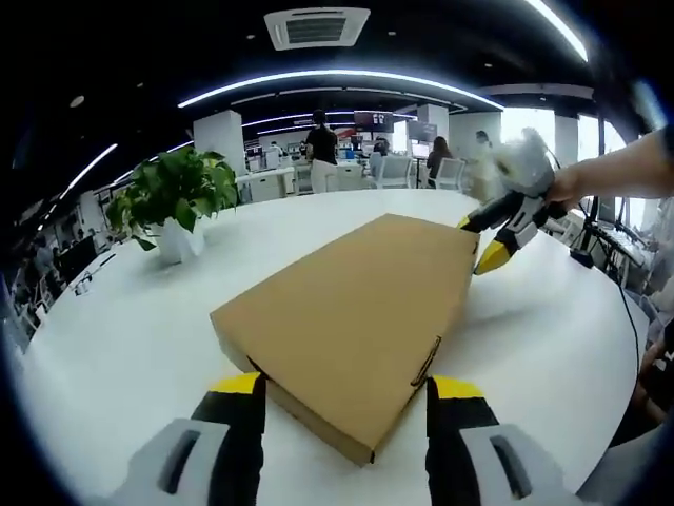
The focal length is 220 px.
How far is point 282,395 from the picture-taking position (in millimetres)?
110

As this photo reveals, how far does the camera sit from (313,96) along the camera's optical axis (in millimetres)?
4141

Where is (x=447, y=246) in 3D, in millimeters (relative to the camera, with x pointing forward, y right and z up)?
(238, 115, 34)

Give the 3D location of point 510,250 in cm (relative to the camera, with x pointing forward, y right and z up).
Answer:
(21.1, 19.3, 3.0)

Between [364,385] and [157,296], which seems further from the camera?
[157,296]

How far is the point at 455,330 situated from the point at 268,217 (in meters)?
0.671

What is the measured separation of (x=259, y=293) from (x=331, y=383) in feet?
0.315

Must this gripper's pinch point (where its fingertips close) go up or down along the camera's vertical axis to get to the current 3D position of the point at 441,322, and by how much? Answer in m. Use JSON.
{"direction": "up", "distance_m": 0.021}

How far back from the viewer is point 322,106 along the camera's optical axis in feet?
16.082

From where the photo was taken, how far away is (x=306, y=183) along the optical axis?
278.5 centimetres

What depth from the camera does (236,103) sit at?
11.495ft

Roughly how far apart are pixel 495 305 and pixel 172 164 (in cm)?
64.9

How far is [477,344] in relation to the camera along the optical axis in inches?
8.83

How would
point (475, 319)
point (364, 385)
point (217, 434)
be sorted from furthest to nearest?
1. point (475, 319)
2. point (364, 385)
3. point (217, 434)

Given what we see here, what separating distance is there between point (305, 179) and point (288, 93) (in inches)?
116.47

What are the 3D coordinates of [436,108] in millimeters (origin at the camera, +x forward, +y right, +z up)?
(4279, 2342, 4418)

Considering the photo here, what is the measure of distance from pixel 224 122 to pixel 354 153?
326.7cm

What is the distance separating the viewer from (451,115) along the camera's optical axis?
14.846 feet

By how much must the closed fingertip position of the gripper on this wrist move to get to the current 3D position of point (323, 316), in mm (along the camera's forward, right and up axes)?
(18, -13, 24)

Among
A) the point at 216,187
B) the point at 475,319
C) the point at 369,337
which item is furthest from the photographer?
the point at 216,187

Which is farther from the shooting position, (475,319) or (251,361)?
(475,319)

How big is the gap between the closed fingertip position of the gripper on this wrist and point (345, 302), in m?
0.044

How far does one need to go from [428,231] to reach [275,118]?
6679 millimetres

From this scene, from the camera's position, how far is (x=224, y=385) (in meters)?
0.086

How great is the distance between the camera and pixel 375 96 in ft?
14.045

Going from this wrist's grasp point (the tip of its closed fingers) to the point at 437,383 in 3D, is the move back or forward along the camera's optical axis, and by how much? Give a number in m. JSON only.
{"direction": "back", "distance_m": 0.031}

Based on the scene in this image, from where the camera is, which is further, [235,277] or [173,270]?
[173,270]
